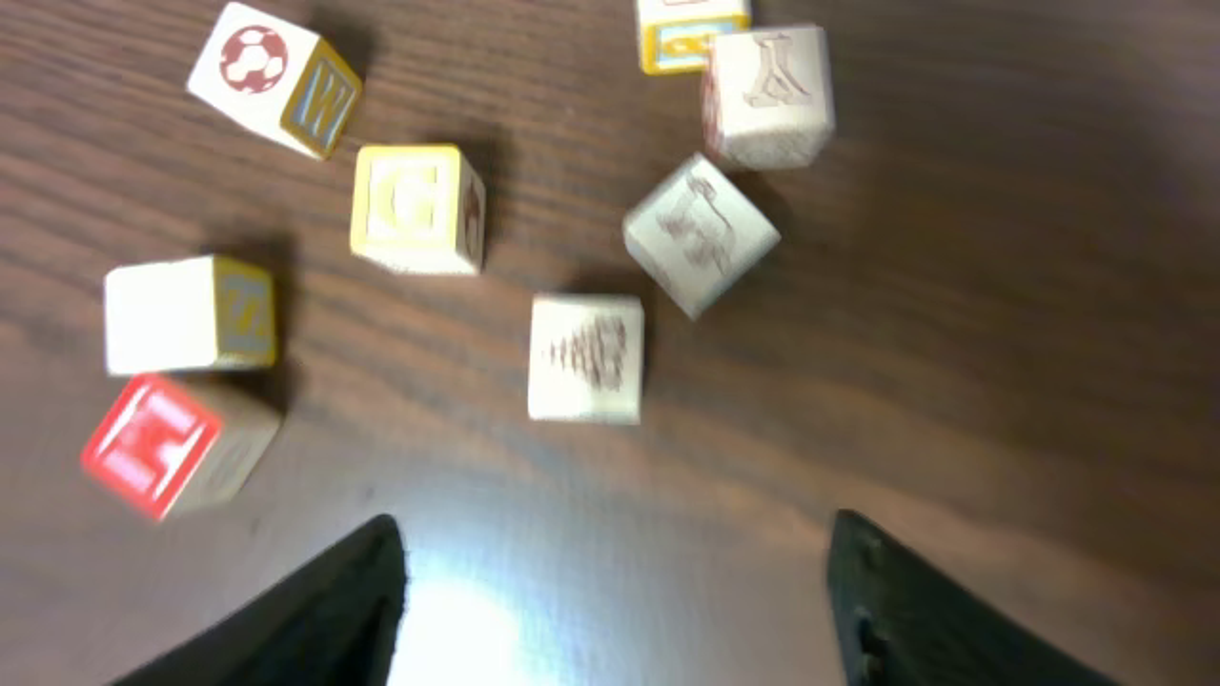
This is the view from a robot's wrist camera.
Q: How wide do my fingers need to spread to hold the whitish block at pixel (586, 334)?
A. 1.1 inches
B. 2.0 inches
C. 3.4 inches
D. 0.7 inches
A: A
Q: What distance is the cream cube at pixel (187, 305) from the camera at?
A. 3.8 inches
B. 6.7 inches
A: B
